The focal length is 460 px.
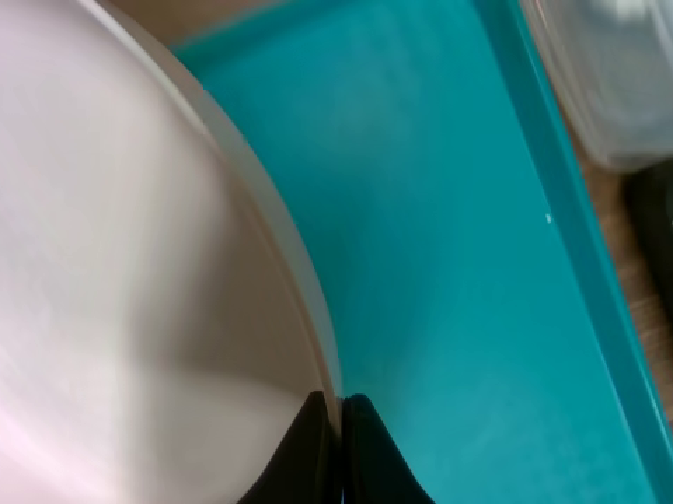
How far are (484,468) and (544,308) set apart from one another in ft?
0.351

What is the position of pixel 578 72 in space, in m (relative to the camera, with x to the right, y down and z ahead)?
(0.130, -0.097, 0.243)

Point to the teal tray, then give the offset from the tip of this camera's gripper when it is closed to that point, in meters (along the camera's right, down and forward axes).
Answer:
[452,210], offset (0.066, -0.058, 0.164)

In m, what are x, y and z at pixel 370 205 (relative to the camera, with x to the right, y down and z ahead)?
(0.019, -0.026, 0.258)

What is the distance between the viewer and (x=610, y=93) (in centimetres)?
24.5

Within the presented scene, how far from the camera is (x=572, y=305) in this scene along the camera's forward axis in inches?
10.52

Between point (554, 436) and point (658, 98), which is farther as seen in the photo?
point (554, 436)

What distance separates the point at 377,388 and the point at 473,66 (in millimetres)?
192

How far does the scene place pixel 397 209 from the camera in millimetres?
259

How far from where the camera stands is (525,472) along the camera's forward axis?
282mm

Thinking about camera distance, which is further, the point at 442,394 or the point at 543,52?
the point at 442,394

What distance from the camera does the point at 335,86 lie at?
0.249 metres

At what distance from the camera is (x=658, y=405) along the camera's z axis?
0.854 feet

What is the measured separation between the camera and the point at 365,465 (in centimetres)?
6.4

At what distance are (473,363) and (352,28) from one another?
0.203 metres

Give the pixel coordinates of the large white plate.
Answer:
(73, 252)

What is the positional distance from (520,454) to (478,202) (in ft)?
0.524

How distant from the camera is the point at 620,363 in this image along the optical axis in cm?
26.5
